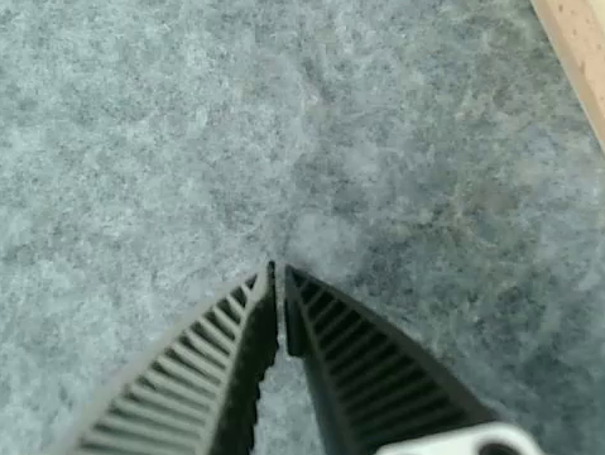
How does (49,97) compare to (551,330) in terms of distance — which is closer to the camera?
(551,330)

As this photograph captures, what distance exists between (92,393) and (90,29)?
0.094m

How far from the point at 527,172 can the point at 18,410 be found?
13.3 centimetres

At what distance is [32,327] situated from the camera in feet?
0.476

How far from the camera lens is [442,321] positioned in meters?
0.133

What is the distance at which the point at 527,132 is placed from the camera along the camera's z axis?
5.33 inches

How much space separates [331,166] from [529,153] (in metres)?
0.048

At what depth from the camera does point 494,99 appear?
137 mm

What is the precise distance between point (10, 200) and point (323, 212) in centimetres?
8.1

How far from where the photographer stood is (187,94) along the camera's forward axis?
149 mm

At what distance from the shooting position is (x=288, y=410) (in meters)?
0.134

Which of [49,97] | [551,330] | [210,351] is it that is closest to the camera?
[210,351]

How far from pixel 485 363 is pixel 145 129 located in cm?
10.1

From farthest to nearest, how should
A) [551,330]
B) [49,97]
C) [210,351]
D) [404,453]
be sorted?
[49,97] > [551,330] > [210,351] > [404,453]

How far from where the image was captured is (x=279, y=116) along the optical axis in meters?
0.144

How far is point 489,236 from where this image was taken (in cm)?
13.4

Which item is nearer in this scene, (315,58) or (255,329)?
(255,329)

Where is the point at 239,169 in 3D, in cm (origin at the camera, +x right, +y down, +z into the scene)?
(-1.6, -1.4, 14.4)

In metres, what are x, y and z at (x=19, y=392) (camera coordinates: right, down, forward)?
(-0.067, 0.039, 0.143)

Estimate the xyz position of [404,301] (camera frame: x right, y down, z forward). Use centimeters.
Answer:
(2.4, 1.7, 13.5)

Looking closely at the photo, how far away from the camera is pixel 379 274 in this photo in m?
0.136

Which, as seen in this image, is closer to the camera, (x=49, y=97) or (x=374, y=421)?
(x=374, y=421)

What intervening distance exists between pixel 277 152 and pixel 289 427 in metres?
0.065
